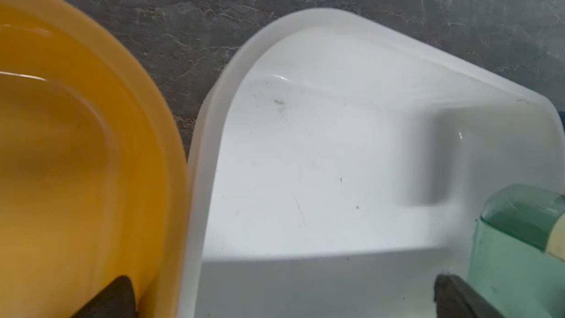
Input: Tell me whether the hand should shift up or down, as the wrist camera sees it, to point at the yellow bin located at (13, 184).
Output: up
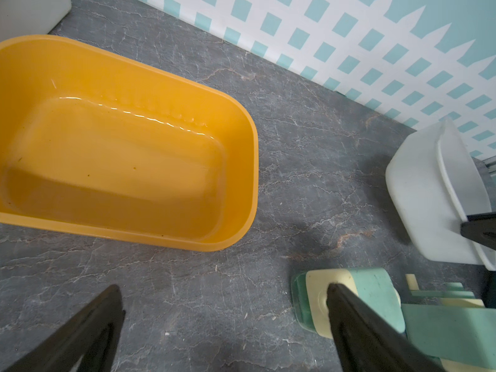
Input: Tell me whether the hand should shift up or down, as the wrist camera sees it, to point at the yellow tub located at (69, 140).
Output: up
